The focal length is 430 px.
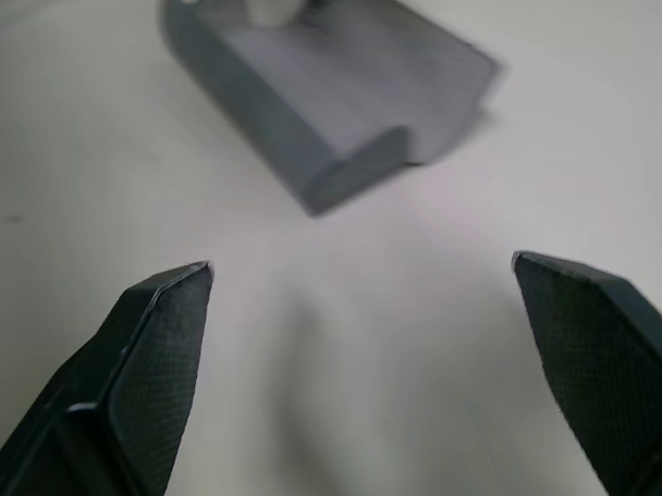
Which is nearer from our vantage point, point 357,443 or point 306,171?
point 357,443

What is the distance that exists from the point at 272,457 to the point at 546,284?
9.1cm

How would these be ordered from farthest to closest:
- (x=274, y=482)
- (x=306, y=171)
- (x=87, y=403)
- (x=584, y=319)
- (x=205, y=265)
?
1. (x=306, y=171)
2. (x=274, y=482)
3. (x=205, y=265)
4. (x=584, y=319)
5. (x=87, y=403)

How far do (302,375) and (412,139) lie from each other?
0.13 m

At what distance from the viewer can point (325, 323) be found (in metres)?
0.15

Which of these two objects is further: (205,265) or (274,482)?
(274,482)

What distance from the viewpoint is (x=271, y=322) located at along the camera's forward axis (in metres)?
0.15

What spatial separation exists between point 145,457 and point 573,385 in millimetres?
73

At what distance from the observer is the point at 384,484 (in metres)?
0.12

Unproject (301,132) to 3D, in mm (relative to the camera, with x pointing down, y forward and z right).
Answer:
(-46, 170, -12)

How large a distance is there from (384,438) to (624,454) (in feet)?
0.25

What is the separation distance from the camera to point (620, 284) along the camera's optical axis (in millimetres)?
72

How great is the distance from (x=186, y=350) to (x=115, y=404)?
0.02 meters

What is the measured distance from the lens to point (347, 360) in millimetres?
147

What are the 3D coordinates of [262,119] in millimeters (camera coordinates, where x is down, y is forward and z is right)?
(-55, 183, -29)

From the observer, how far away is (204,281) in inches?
3.72

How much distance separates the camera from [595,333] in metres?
0.07

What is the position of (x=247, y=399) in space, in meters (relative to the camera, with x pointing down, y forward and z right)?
(0.048, 0.135, -0.026)

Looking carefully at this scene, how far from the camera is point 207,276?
0.10m

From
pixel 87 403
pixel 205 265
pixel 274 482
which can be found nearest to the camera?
pixel 87 403

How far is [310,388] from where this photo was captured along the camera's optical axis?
140mm

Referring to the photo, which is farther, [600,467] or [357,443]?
[357,443]

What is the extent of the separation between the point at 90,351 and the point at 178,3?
0.21 m
